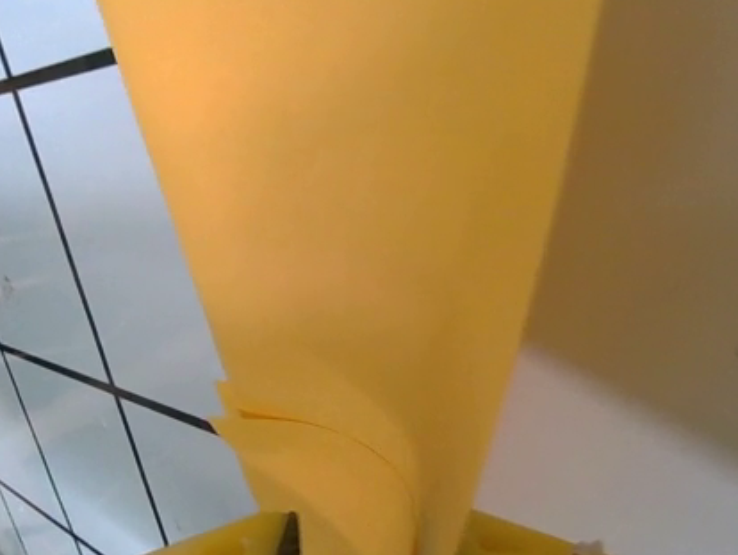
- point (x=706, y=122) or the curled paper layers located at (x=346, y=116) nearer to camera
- Closer: point (x=706, y=122)
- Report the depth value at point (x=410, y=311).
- Its depth is about 113 millimeters.
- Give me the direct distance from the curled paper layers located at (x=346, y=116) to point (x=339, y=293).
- roughly 31 millimeters
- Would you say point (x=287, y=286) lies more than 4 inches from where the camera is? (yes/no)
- yes
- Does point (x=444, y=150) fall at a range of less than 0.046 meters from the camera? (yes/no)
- no
